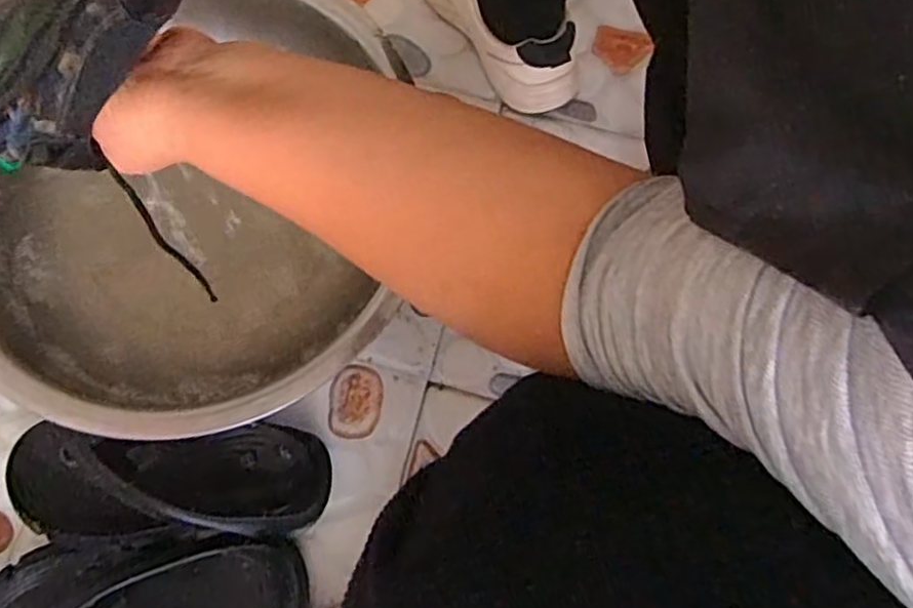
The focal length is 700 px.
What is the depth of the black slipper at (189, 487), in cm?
57.7
